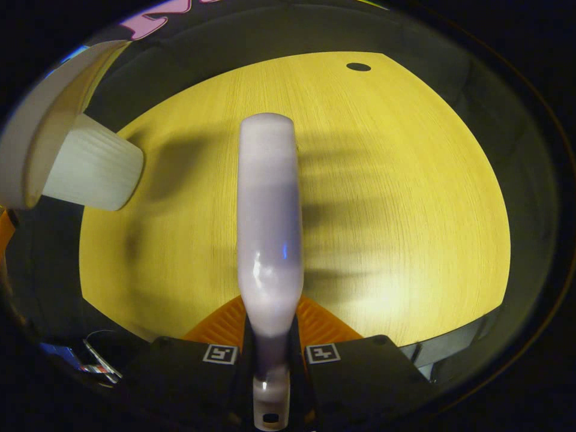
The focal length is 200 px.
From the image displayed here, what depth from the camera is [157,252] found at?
0.635 ft

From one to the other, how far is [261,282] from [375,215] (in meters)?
0.120

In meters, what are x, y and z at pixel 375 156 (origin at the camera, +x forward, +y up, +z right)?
(0.169, 0.067, 0.089)

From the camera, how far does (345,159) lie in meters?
0.174

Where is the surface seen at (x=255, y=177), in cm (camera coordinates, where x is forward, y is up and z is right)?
(9.7, 2.3, -1.7)

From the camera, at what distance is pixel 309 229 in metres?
0.166

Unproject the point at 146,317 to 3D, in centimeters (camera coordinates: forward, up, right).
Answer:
(17.8, -16.3, -19.5)

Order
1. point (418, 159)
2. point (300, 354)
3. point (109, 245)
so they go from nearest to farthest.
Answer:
point (300, 354)
point (418, 159)
point (109, 245)

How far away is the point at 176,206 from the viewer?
0.669 feet

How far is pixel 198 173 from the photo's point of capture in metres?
0.207

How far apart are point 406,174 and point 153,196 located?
12.07 inches

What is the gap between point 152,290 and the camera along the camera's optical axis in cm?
18.3

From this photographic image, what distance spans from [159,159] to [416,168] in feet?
1.086

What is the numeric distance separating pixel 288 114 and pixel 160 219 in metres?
0.219

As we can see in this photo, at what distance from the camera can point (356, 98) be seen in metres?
0.188

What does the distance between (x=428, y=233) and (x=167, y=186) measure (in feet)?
0.996

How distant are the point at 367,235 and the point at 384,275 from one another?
43 millimetres

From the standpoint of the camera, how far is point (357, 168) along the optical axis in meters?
0.170

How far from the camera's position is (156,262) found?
7.51 inches

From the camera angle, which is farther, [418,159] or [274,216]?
[418,159]

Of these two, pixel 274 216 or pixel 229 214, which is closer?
pixel 274 216

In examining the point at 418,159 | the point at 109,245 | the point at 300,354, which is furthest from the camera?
the point at 109,245
